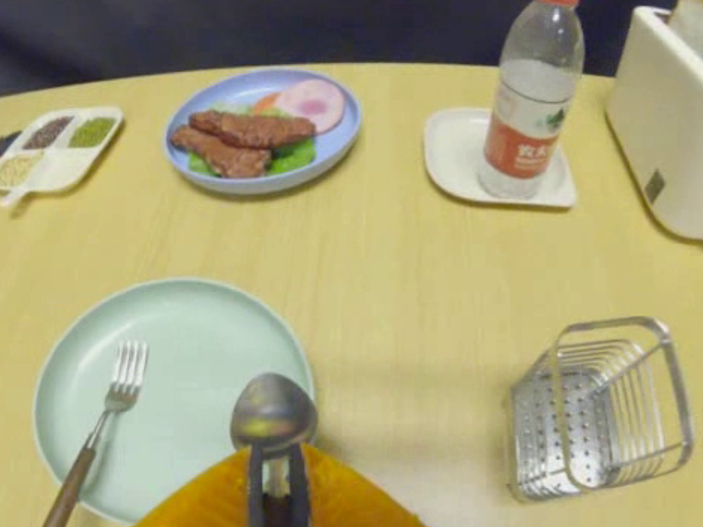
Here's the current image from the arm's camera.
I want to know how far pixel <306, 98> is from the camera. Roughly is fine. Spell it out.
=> twenty inches
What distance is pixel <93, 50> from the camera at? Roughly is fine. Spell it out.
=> twenty-five inches
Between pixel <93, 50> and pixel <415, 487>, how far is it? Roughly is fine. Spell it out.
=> thirty-two inches
